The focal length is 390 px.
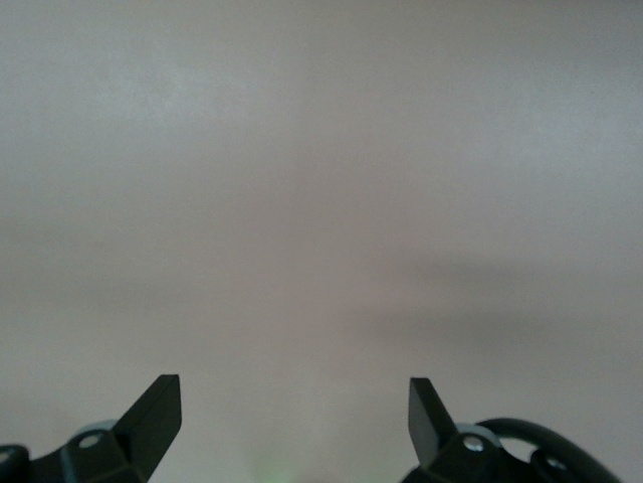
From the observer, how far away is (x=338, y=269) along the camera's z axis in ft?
1.86

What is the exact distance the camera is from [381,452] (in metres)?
0.64

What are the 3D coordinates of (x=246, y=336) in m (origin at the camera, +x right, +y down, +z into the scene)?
(-0.118, 0.142, 0.591)

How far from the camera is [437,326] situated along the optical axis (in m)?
0.59

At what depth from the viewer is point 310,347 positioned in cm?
59.5

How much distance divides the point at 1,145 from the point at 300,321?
485 millimetres

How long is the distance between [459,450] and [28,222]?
0.65m

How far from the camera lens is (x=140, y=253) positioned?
1.851ft

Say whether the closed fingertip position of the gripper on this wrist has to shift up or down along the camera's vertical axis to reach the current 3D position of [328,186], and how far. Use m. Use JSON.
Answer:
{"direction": "up", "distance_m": 0.138}

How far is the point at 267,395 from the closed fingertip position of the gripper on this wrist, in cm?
49.1

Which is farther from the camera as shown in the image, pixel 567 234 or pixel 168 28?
pixel 567 234

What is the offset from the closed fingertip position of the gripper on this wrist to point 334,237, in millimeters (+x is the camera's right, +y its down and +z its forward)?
(25, -67, 394)

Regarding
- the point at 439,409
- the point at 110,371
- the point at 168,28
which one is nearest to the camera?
the point at 439,409

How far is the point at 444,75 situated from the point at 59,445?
0.82 metres

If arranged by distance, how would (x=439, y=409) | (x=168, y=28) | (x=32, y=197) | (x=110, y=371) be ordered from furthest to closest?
(x=110, y=371)
(x=32, y=197)
(x=168, y=28)
(x=439, y=409)

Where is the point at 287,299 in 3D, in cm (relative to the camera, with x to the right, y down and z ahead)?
(-5.4, 8.3, 57.8)

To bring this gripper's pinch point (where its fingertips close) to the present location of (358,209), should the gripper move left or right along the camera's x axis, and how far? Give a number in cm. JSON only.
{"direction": "right", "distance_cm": 5.9}

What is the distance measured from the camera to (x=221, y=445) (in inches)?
24.94

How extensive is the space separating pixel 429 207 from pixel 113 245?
0.46 m

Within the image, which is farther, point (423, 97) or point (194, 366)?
point (194, 366)

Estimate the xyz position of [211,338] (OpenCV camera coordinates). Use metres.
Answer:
(-0.172, 0.146, 0.592)

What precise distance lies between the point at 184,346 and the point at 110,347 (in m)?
0.12

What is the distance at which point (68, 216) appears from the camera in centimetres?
55.3

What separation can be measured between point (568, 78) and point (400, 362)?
46.1 centimetres

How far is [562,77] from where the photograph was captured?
1.676 ft

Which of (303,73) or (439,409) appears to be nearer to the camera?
(439,409)

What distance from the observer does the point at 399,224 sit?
21.80 inches
